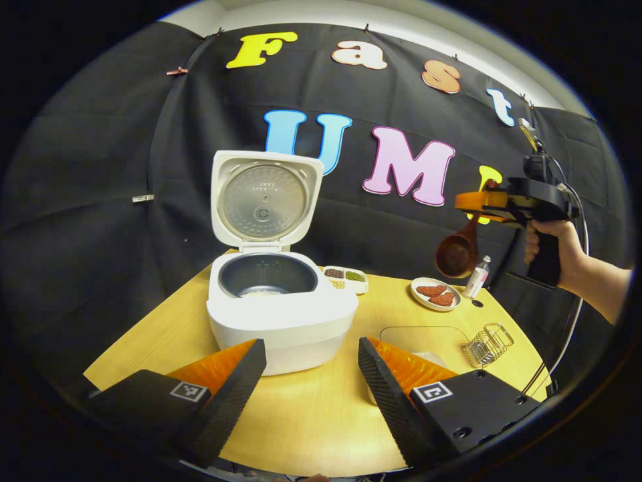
<question>Tell me the distance from the camera to the small bottle near (477, 276). No need to be exact.</question>
<answer>63 centimeters</answer>
<question>Which object lies further away from the lens, the point at (263, 406) or the point at (283, 136)?</question>
<answer>the point at (283, 136)</answer>
<question>I'm wondering how far the point at (383, 128) is from the small bottle near (477, 276). No need to be exact.</question>
<answer>71 centimeters</answer>
<question>From the camera, how far is the point at (281, 245)? No need to be exact.</question>
<answer>53 centimeters</answer>
<question>I'm wondering how far the point at (192, 343) is from the point at (261, 240). No need to be exact.</question>
<answer>32 centimeters</answer>
